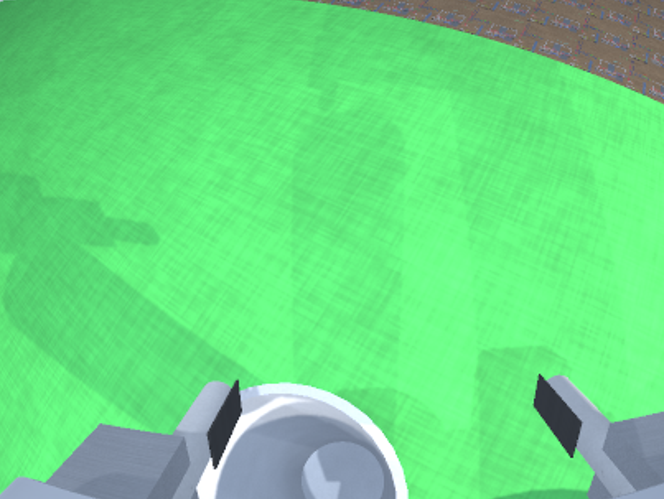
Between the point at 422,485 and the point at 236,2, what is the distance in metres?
0.50

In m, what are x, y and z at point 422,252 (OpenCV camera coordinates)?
(0.053, 0.002, 0.247)

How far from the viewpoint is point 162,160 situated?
12.80 inches

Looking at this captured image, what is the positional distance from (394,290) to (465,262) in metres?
0.04

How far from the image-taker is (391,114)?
303 millimetres

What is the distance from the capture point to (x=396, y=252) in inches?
9.84

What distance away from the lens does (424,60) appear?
327mm

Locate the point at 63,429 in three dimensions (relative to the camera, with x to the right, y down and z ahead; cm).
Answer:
(-18.3, 12.1, 23.2)

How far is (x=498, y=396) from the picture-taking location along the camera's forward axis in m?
0.20

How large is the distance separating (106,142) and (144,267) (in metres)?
0.16

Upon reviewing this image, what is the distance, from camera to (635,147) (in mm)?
253

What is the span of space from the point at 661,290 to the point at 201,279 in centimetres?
29.0

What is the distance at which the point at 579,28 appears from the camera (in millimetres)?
1496

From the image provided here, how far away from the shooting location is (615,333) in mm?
201
